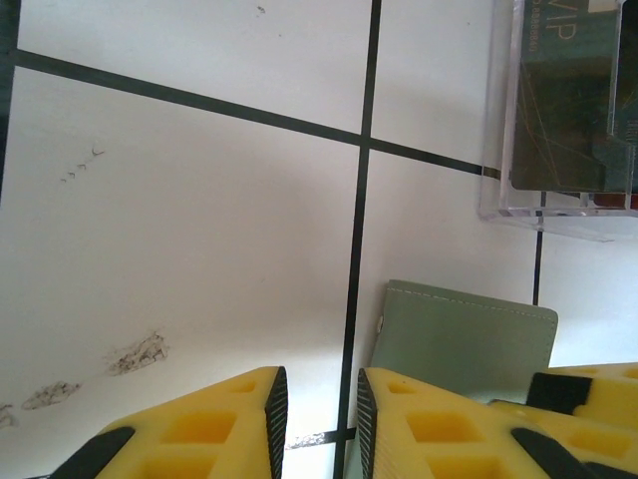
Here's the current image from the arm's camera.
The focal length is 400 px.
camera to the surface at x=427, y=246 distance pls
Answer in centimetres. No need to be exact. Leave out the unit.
15
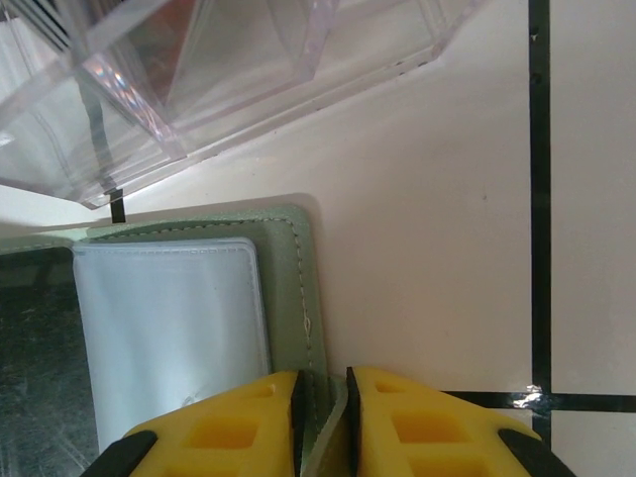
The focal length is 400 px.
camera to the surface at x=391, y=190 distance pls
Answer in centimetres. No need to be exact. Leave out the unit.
9
